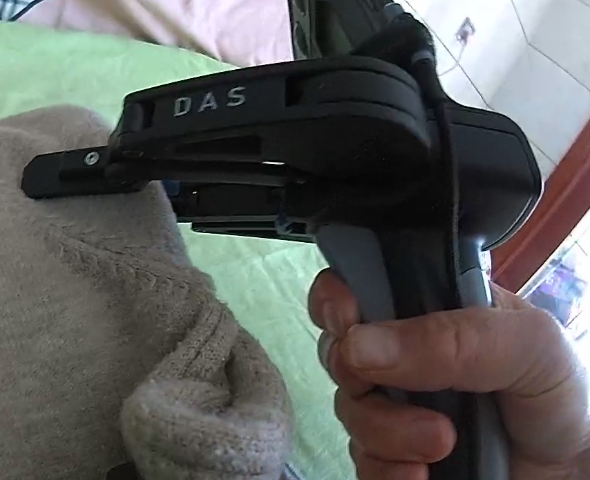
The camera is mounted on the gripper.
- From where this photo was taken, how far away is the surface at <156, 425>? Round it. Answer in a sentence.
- In this image, the depth of the surface at <156, 425> is roughly 3 in.
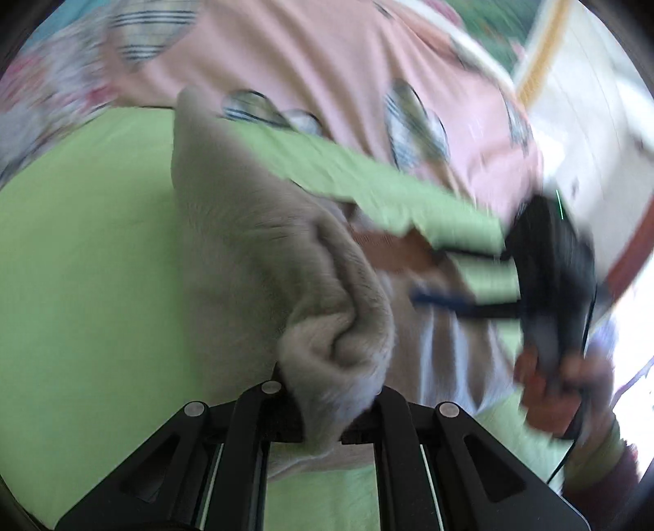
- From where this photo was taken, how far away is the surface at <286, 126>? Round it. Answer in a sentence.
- In this image, the depth of the surface at <286, 126> is roughly 17 in.
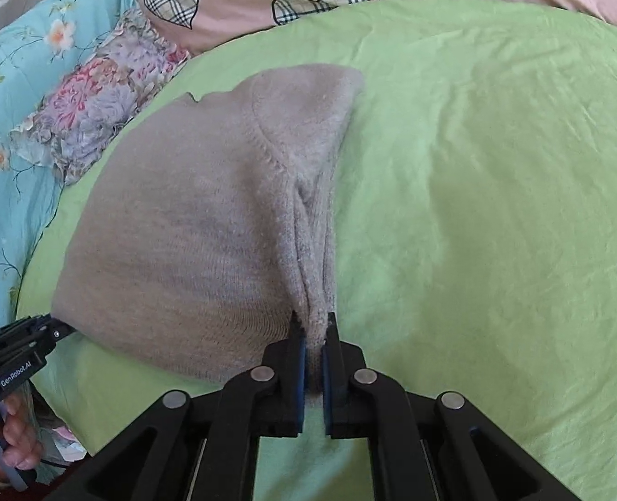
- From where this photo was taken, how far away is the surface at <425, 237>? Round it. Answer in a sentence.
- In this image, the depth of the surface at <425, 237> is roughly 6 in.
